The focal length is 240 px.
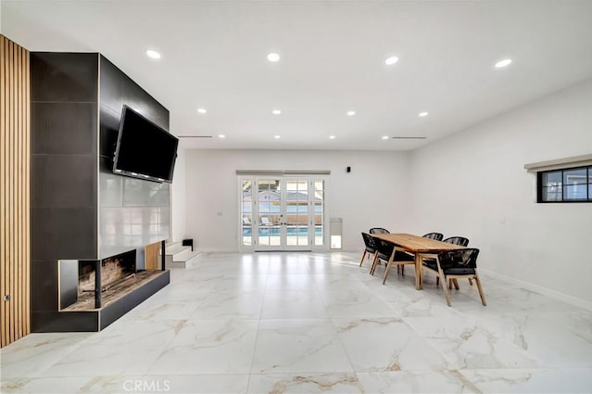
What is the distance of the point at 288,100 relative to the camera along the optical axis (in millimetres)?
3679

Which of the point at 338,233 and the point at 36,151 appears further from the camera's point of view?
the point at 338,233

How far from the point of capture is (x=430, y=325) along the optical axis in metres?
2.72

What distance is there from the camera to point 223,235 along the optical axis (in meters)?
7.03

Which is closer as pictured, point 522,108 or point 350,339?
point 350,339

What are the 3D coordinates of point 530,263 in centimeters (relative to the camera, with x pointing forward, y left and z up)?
(384, -383, -109)

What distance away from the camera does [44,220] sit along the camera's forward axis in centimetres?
253

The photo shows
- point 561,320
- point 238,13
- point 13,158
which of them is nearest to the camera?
point 238,13

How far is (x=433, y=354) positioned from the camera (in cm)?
220

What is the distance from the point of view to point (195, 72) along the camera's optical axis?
292 centimetres

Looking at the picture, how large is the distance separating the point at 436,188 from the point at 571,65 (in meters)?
3.67

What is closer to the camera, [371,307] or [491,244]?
[371,307]

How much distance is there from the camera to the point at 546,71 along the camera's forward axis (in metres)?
2.90

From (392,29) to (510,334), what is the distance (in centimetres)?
338

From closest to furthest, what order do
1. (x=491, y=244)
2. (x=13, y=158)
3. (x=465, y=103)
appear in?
1. (x=13, y=158)
2. (x=465, y=103)
3. (x=491, y=244)

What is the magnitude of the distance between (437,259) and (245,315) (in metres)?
2.86

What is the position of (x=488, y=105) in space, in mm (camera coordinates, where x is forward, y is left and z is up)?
(3894, -3197, 1520)

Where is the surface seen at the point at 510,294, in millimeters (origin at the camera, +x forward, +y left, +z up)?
(3645, -3333, -1510)

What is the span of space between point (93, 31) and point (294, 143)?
14.9ft

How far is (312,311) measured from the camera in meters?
3.09

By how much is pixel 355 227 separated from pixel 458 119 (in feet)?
12.8

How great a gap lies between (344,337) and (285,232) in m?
4.74

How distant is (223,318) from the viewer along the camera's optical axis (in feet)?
9.56
